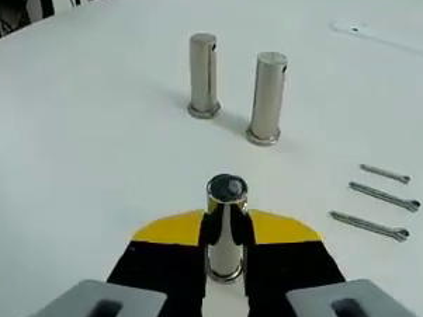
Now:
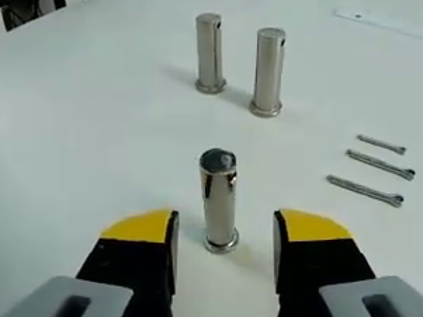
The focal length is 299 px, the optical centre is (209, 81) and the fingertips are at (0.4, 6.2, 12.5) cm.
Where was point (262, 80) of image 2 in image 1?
[260, 107]
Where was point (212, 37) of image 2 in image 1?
[207, 59]
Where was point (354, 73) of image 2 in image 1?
[354, 94]
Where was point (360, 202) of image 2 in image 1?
[364, 238]
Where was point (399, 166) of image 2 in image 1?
[404, 197]
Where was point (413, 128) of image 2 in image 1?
[416, 153]
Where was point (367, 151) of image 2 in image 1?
[371, 182]
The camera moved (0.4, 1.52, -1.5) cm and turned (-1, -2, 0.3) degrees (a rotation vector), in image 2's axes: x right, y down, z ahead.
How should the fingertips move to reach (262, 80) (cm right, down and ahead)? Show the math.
In image 1: (260, 107)
Lens distortion: small
With the camera's turn undone = (260, 107) rotated by (1, 2, -0.3) degrees = (271, 102)
Parallax in y = 102 − 80 = 22 px
Pixels from centre = 102 − 81 = 21 px
Depth = (focal length × move down − pixels from centre × move ahead) ÷ parallax = (299 × 1.52 − 21 × (-1.5)) ÷ 22 = (454.48 − (-31.5)) ÷ 22 = 485.98 ÷ 22 = 22.1 cm
Right of the camera = (x − centre x) × depth ÷ focal length = (262 − 209) × 22.1 ÷ 299 = 3.9 cm
Down from the camera = (y − centre y) × depth ÷ focal length = (80 − 81) × 22.1 ÷ 299 = -0.1 cm
Offset = (right, down, depth) − fingertips = (3.9, -0.1, 22.1) − (0.4, 6.2, 12.5) = (3.5, -6.3, 9.6) cm
Between the fingers? no
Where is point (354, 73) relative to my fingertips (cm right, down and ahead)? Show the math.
In image 1: (354, 94)
Lens distortion: too large to triangulate
Depth by eye ≈ 27.4 cm
Right of the camera ≈ 14.6 cm
Down from the camera ≈ -0.8 cm
Offset = (right, down, depth) − fingertips = (14.6, -0.8, 27.4) − (0.4, 6.2, 12.5) = (14.2, -7.0, 14.9) cm
Between the fingers? no
